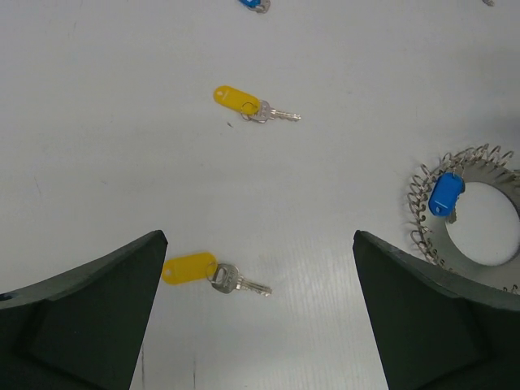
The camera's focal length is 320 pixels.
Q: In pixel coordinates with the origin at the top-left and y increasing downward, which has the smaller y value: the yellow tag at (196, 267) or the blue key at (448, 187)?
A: the blue key
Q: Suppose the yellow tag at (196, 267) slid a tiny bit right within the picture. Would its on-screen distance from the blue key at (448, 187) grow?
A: no
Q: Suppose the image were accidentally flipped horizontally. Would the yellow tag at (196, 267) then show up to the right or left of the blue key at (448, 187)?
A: right
